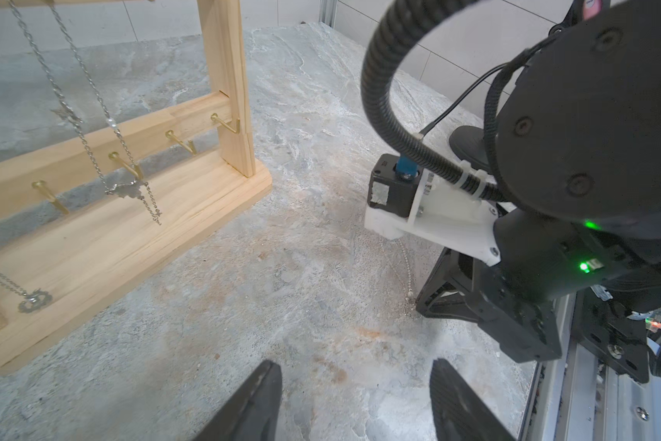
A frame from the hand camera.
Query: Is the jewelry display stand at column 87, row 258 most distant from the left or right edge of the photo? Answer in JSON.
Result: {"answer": "right"}
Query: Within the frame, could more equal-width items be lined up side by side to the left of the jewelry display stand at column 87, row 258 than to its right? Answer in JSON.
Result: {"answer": "no"}
